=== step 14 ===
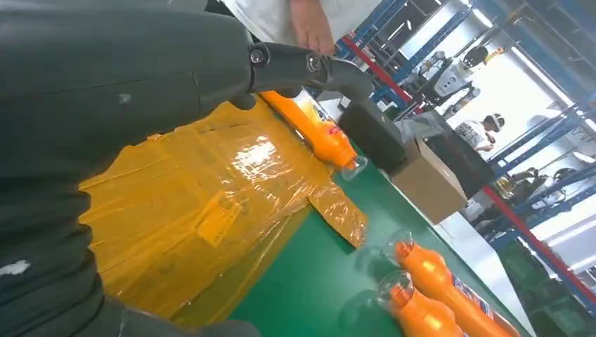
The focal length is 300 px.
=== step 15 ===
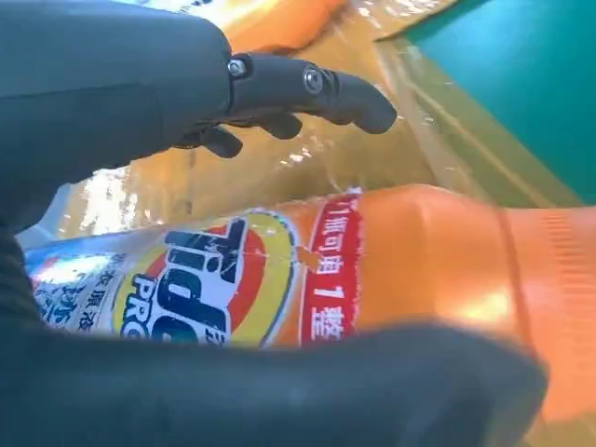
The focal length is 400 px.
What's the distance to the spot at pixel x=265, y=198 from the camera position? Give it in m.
0.25 m
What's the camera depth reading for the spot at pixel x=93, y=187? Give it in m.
0.36 m
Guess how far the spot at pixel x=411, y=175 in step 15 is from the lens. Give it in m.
0.21 m
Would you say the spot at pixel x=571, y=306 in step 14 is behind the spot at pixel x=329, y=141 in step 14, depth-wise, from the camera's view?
Yes
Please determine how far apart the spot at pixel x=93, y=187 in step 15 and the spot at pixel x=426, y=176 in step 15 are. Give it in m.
0.30 m
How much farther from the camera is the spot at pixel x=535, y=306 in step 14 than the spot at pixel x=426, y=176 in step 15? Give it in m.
2.03 m
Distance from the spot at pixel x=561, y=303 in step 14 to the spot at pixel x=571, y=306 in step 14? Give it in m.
0.05 m
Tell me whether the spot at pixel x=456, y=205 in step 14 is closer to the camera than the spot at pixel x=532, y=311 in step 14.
Yes
